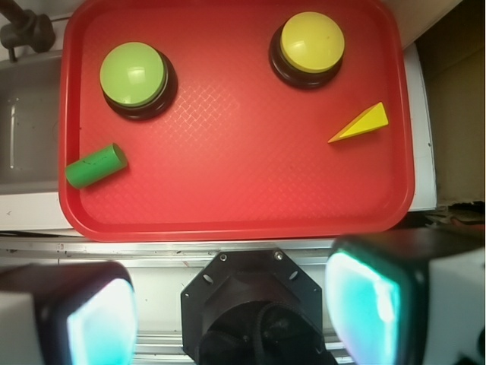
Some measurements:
Measure the width of the green cylinder seen at (96, 166) from the image. Report lengths in millimeters. Format: JSON Answer: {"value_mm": 28}
Tell me the width of the green button seen at (135, 77) in the real world. Report lengths in millimeters. Format: JSON Answer: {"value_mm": 75}
What's the camera's distance to the yellow button seen at (310, 46)? Report lengths in millimeters. Format: JSON Answer: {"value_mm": 261}
